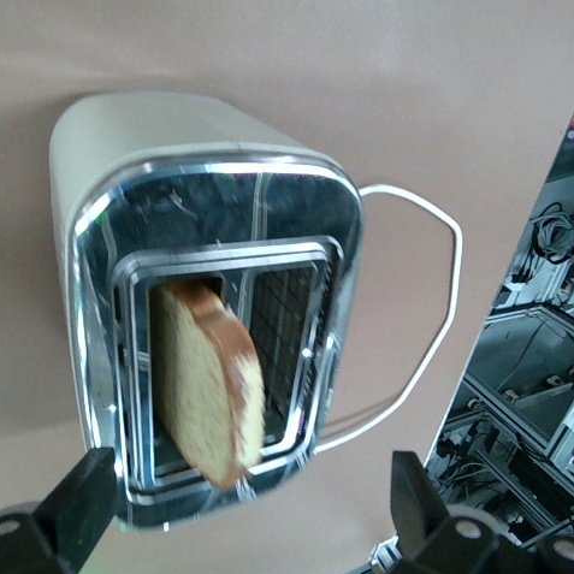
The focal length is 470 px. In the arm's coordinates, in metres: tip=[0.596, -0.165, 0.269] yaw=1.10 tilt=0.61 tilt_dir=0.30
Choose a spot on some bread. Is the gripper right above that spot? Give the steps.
Bread: pixel (202, 385)
Where the gripper would land: (198, 350)
Gap right in the image ≈ 0.000 m
Gap up in the image ≈ -0.021 m
Image right, in the arm's axes = (cos(yaw), sin(yaw)) = (cos(1.10), sin(1.10)) = (0.454, 0.891)
Image up, in the arm's axes = (-sin(yaw), cos(yaw)) = (-0.891, 0.454)
Move = gap right × image right + gap up × image up = 0.000 × (0.454, 0.891) + (-0.021) × (-0.891, 0.454) = (0.019, -0.010) m
Goal = tip + move = (0.596, -0.165) + (0.019, -0.010) = (0.615, -0.175) m
Distance to move = √(0.019² + (-0.010)²) = 0.021 m
Lined up (within 0.02 m)? 0.021 ≥ 0.02, so no
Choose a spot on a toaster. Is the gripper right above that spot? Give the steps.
Toaster: pixel (142, 134)
Where the gripper would land: (198, 350)
Gap right in the image ≈ 0.000 m
Gap up in the image ≈ 0.088 m
Image right, in the arm's axes = (cos(yaw), sin(yaw)) = (cos(1.10), sin(1.10)) = (0.454, 0.891)
Image up, in the arm's axes = (-sin(yaw), cos(yaw)) = (-0.891, 0.454)
Move = gap right × image right + gap up × image up = 0.000 × (0.454, 0.891) + 0.088 × (-0.891, 0.454) = (-0.078, 0.040) m
Goal = tip + move = (0.596, -0.165) + (-0.078, 0.040) = (0.518, -0.125) m
Distance to move = √((-0.078)² + 0.040²) = 0.088 m
Lined up (within 0.02 m)? 0.088 ≥ 0.02, so no
